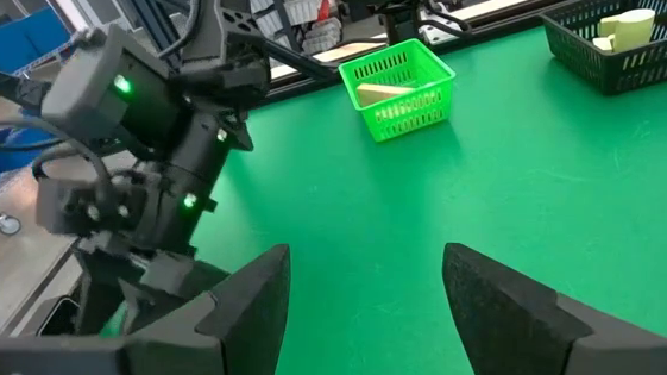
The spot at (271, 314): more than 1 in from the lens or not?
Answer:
Yes
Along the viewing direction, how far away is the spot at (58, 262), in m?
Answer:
1.957 m
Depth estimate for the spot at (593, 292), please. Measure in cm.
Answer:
24.9 cm
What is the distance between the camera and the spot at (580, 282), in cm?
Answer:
25.7 cm
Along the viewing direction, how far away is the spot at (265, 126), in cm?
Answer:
58.3 cm
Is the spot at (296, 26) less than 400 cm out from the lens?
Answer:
Yes
